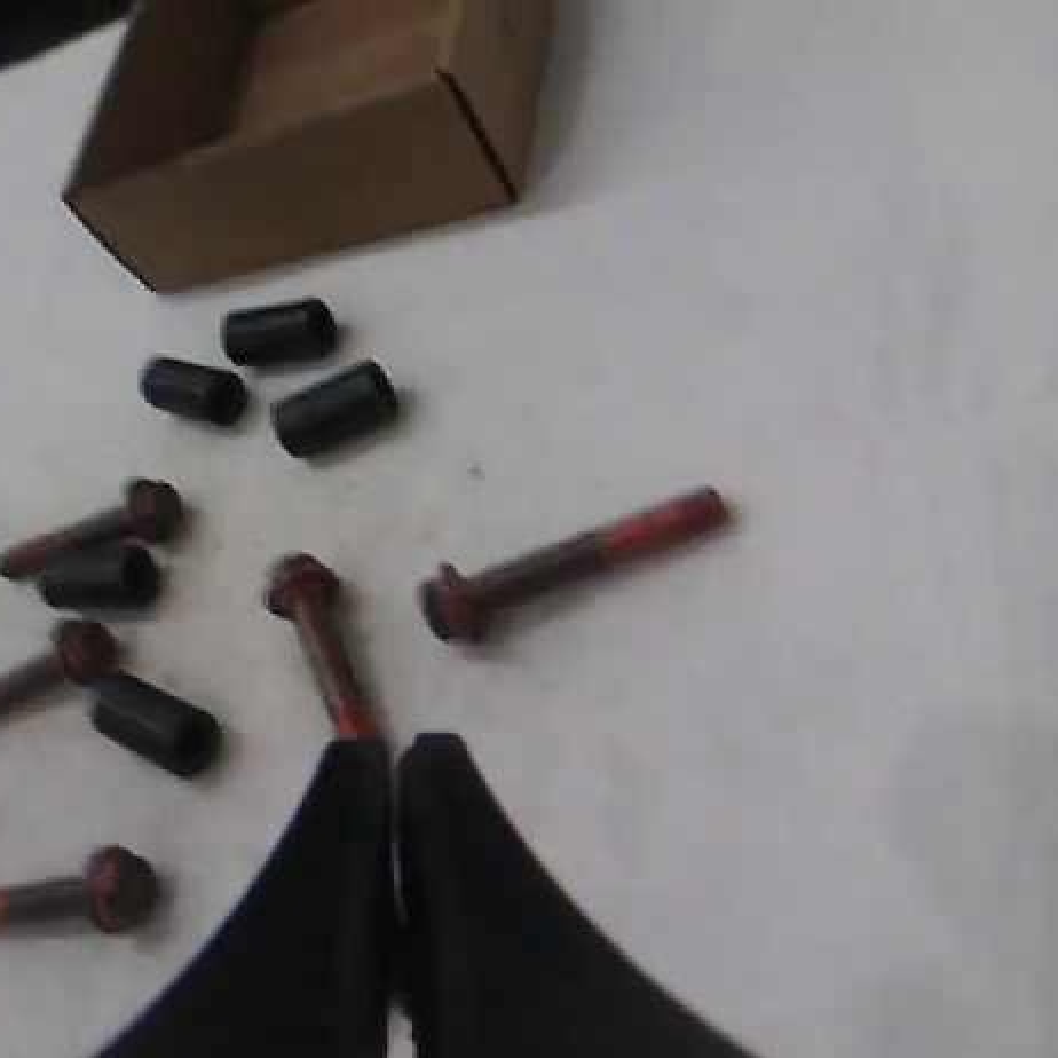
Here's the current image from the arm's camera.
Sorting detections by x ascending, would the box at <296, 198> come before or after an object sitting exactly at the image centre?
before

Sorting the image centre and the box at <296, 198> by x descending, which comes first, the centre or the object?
the centre

